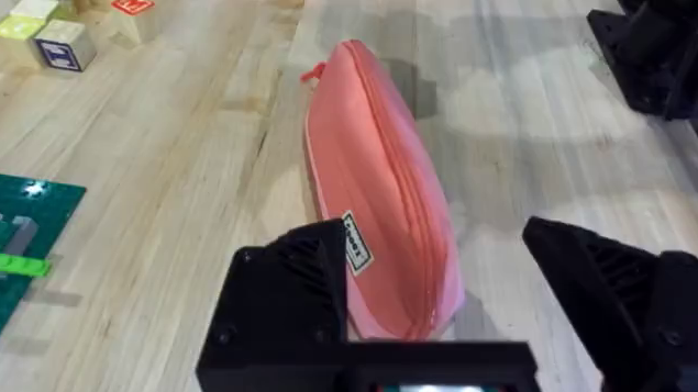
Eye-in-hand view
greater camera distance (pixel (256, 214), pixel (406, 60)):
Pixel (406, 60).
distance from pixel (90, 291) to pixel (154, 313):
1.7 inches.
pixel (109, 181) camera distance:
11.6 inches.
pixel (154, 313) camera range:
9.7 inches.
pixel (22, 270) vs pixel (90, 291) closest:
Pixel (22, 270).
